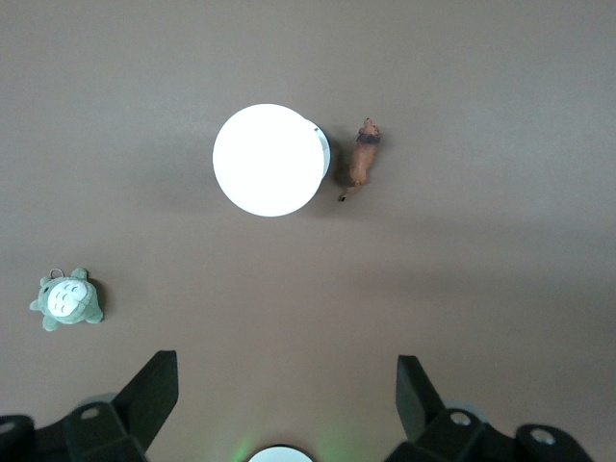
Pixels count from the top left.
From where the picture was taken, pixel (151, 325) is about 66.3 centimeters away.
The camera depth at pixel (265, 357) is 66.5 centimeters.
In camera coordinates, pixel (42, 174) has a depth of 62.0 centimeters.
Pixel (265, 357) and pixel (151, 325) sit about 21.1 centimeters from each other.
Along the camera's viewing axis, pixel (434, 241) is 61.8 centimeters out.
